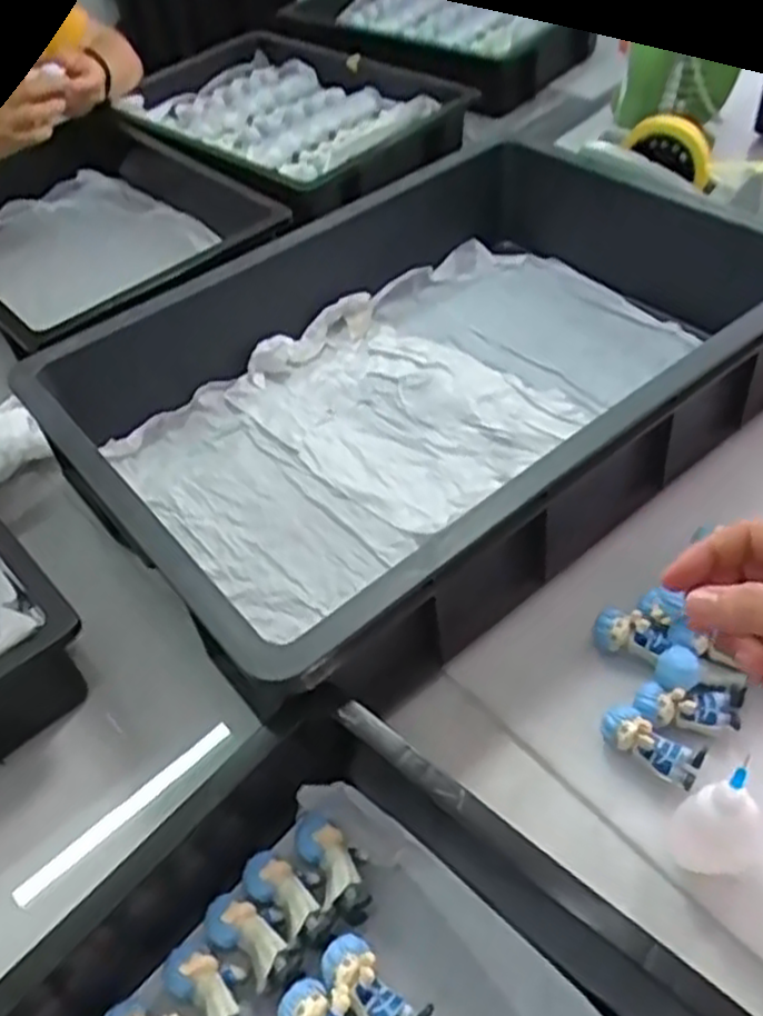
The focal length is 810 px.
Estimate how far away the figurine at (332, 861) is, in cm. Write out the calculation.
Opposite edges: (308, 811), (359, 923)
Physical size ≈ 7.2 cm
Size in the image = √((359 - 308)² + (923 - 811)²) = 123 px
Distance = focal length × physical size / size in the image = 810 × 7.2 / 123 = 47.4 cm
